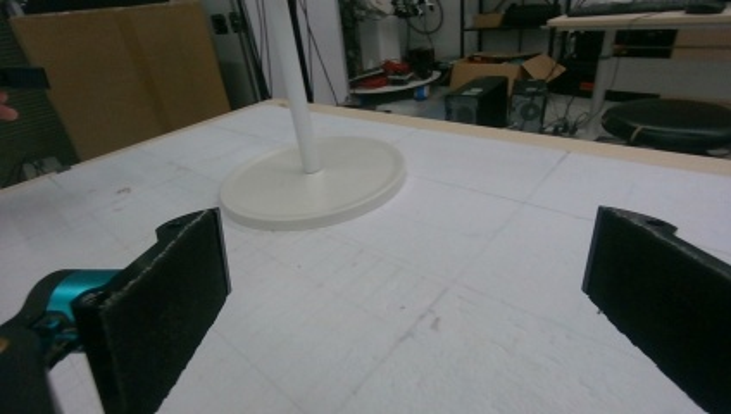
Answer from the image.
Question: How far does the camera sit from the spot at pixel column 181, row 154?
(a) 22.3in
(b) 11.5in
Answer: a

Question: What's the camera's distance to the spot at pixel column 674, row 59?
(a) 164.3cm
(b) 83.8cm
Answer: a

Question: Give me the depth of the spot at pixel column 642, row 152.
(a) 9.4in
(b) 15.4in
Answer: b

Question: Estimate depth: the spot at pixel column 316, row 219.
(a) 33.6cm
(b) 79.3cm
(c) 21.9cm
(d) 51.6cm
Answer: a

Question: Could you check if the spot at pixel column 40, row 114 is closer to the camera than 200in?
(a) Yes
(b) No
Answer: a

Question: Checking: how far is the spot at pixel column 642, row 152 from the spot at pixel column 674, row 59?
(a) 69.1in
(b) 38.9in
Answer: a

